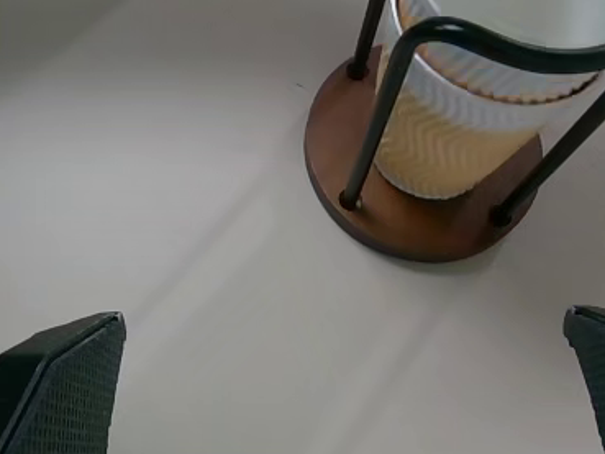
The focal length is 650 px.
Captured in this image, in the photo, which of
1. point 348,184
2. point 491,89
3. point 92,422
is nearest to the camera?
point 92,422

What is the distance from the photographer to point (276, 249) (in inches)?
10.66

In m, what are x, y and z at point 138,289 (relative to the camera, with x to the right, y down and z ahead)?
(-0.066, 0.025, 0.257)

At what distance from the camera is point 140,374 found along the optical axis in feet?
0.81

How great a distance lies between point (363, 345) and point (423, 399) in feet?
0.10

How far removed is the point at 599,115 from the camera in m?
0.20

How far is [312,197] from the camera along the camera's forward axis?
281mm

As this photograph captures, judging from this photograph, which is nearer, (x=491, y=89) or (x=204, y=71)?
(x=491, y=89)

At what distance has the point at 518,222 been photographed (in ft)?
0.90

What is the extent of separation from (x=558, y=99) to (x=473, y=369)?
0.12m

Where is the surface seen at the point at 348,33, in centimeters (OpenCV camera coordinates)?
(2.2, -9.2, 31.4)

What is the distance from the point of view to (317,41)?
0.31 meters

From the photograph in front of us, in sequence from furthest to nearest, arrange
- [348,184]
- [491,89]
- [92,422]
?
[348,184]
[491,89]
[92,422]

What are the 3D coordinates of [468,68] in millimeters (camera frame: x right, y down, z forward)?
(45, -44, 181)

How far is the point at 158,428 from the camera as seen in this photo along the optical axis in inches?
9.49

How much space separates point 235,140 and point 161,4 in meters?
0.08

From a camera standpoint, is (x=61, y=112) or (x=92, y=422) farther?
(x=61, y=112)

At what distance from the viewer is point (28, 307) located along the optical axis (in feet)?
0.82

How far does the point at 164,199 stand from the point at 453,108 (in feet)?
0.42

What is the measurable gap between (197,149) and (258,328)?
0.08 m

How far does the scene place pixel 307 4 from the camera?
318 millimetres

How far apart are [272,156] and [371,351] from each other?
0.09 meters

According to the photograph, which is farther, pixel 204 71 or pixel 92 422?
pixel 204 71
